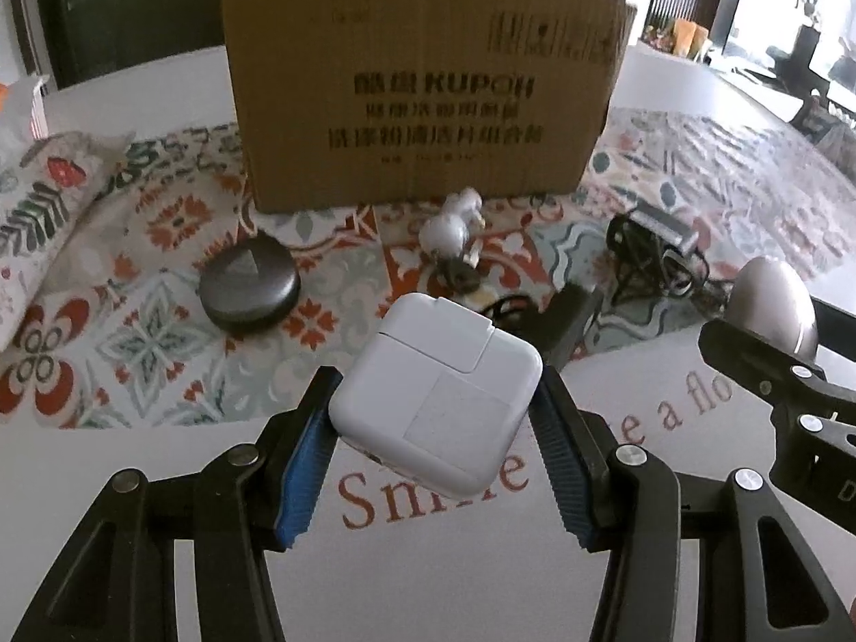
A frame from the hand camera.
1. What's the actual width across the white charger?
4.2 centimeters
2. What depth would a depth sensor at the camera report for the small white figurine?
23.0 centimeters
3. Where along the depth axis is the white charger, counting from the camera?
9.5 centimeters
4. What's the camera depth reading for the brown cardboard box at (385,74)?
20.5 centimeters
